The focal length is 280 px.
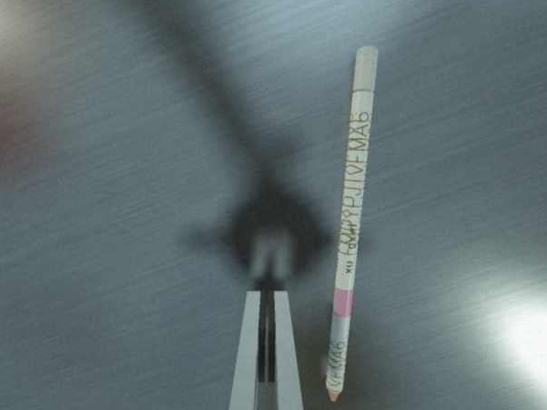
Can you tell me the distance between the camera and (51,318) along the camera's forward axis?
12.1 cm

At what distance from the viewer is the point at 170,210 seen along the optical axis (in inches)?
4.37

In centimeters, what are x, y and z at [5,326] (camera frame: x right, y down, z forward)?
(-11.8, 5.4, 12.2)

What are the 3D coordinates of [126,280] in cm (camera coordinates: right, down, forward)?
(-6.2, 3.2, 11.7)

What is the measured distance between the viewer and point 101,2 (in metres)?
0.097

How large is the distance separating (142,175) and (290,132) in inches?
2.37

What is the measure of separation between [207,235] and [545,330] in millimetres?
152

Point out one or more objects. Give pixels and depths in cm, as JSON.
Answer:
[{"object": "pen", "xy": [351, 214], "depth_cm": 10.3}]

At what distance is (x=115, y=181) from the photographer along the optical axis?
0.358ft

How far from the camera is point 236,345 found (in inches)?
4.82

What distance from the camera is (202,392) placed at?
0.127 metres

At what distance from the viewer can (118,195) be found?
0.110 m

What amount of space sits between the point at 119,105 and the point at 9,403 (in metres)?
0.148

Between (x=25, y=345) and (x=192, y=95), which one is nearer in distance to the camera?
(x=192, y=95)

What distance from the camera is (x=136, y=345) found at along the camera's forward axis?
0.404 feet

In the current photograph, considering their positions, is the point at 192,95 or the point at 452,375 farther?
the point at 452,375

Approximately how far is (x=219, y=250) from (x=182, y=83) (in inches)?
2.58
